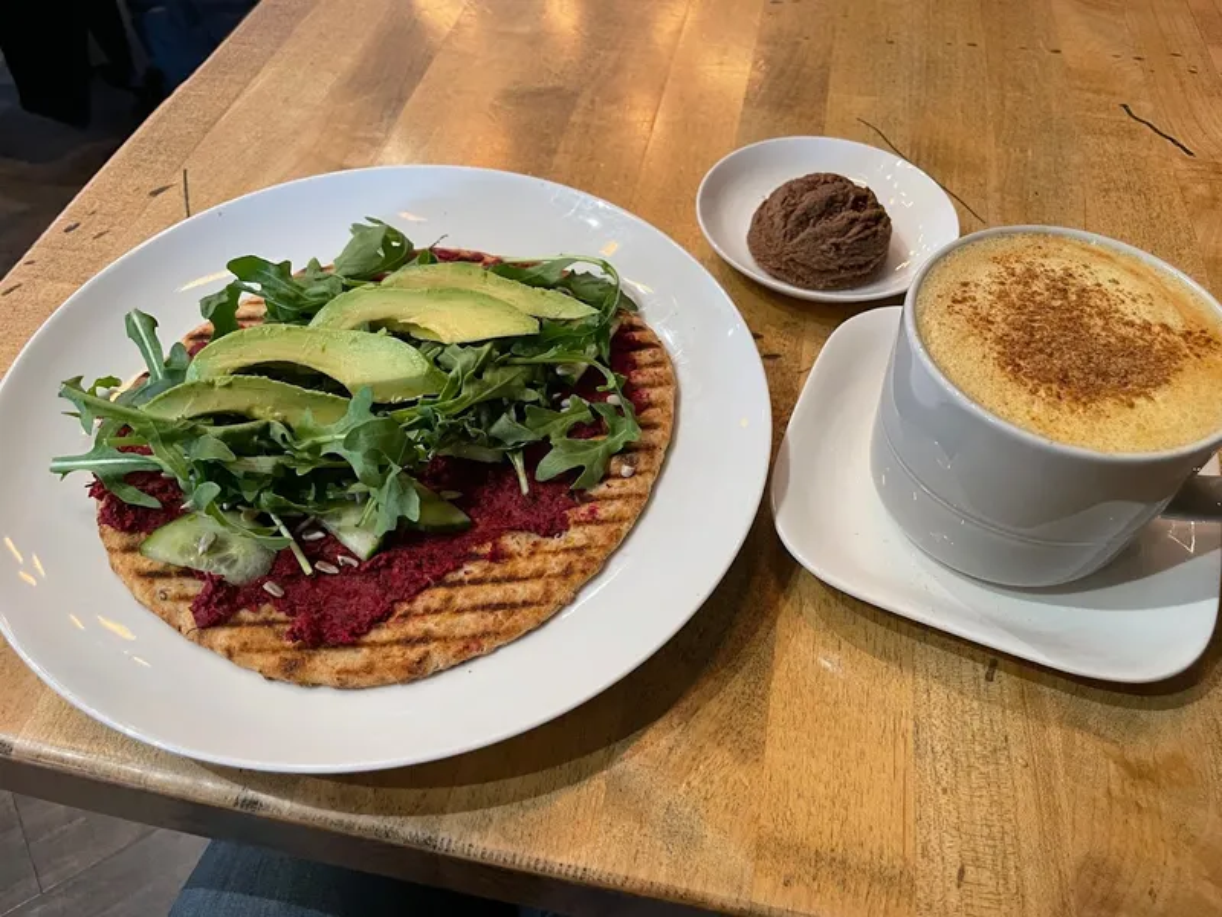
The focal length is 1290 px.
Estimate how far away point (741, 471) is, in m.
0.420
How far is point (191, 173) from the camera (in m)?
0.566
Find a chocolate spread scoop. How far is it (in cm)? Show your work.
Pixel: (821, 233)
Endpoints: (747, 233), (889, 233)
Apparent size = 889 − 747 = 142 px
Physical size ≈ 5.6 cm
Distance = focal length × physical size / apparent size = 1290 × 5.6 / 142 = 50.9 cm
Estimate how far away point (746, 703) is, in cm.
39.3
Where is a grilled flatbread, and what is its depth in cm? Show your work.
Pixel: (460, 595)
Endpoints: (203, 645), (657, 476)
Apparent size = √((657 − 203)² + (645 − 476)²) = 484 px
Physical size ≈ 14.9 cm
Distance = focal length × physical size / apparent size = 1290 × 14.9 / 484 = 39.7 cm
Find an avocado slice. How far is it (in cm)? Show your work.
Pixel: (327, 358)
Endpoints: (199, 352), (443, 373)
Apparent size = √((443 − 199)² + (373 − 352)²) = 245 px
Physical size ≈ 8.2 cm
Distance = focal length × physical size / apparent size = 1290 × 8.2 / 245 = 43.2 cm
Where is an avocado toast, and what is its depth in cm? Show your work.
Pixel: (388, 466)
Endpoints: (104, 535), (672, 384)
Apparent size = √((672 − 104)² + (535 − 384)²) = 588 px
Physical size ≈ 19.0 cm
Distance = focal length × physical size / apparent size = 1290 × 19.0 / 588 = 41.7 cm
